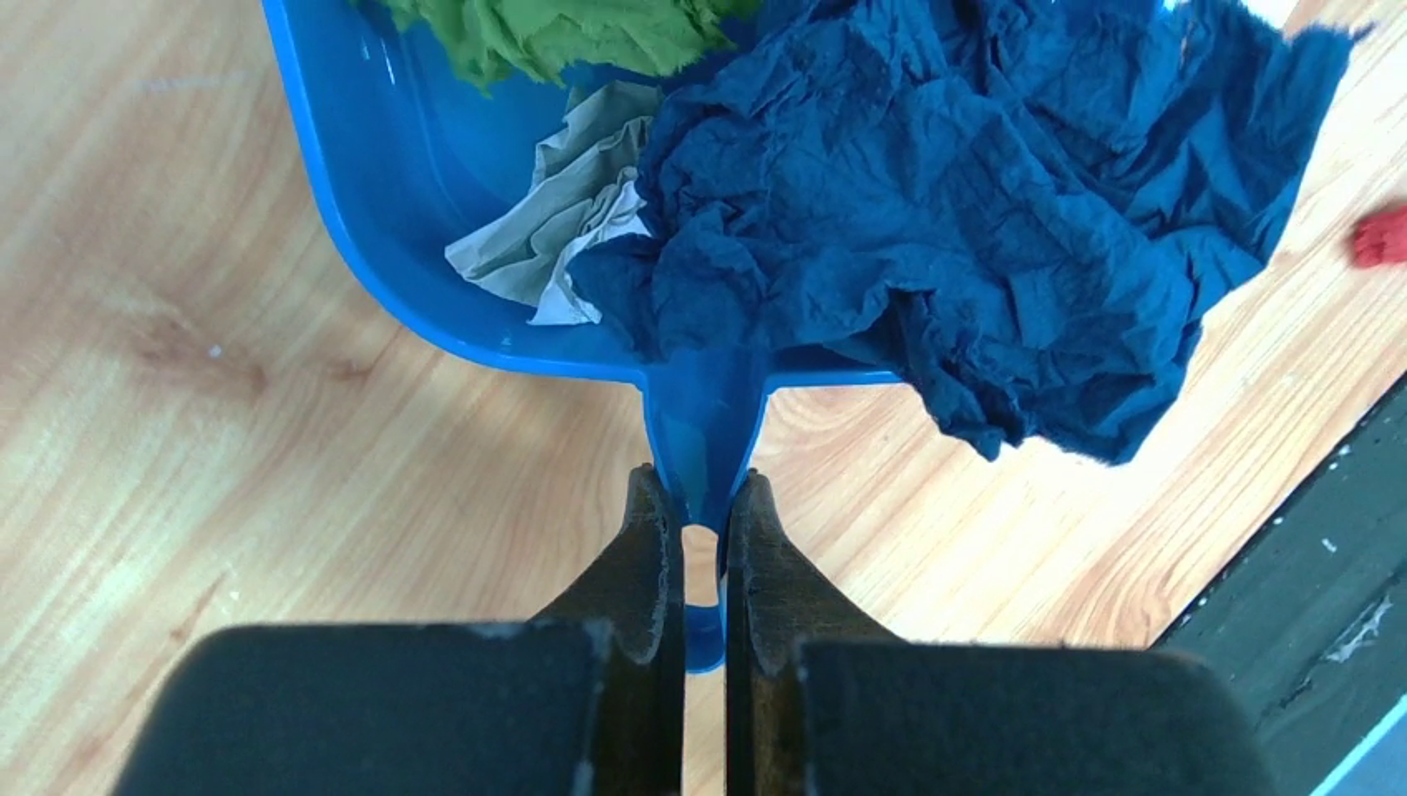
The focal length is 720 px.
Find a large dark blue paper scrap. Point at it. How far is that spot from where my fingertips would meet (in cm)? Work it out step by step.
Where the fingertips would meet: pixel (709, 489), depth ≈ 14.9 cm
Large dark blue paper scrap: pixel (969, 186), depth ≈ 9.8 cm
Forward = object depth - fingertip depth = 9.8 - 14.9 = -5.1 cm
Right of the fingertips ≈ 3.6 cm
Down from the fingertips ≈ -4.7 cm
Straight-line distance = √(forward² + right² + down²) = √((-5.1)² + 3.6² + (-4.7)²) = 7.8 cm
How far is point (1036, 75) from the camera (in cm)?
10.0
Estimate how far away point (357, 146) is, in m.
0.108
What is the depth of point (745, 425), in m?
0.123
